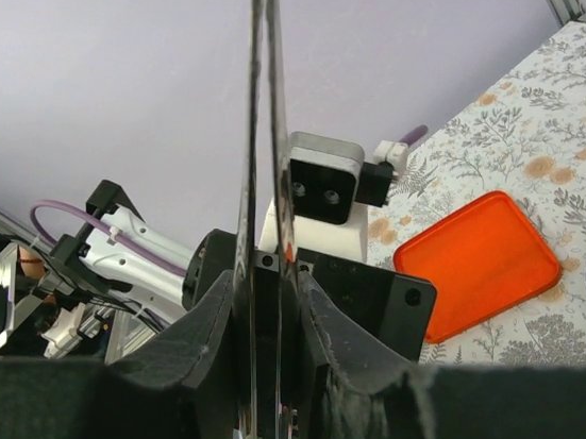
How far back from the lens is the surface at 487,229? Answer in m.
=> approximately 0.648 metres
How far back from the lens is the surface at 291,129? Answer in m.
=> approximately 0.875 metres
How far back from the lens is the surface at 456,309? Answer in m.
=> approximately 0.599 metres
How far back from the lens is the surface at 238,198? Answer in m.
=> approximately 0.927 metres
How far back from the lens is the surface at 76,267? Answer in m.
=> approximately 0.423 metres
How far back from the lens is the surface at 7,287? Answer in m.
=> approximately 0.791 metres
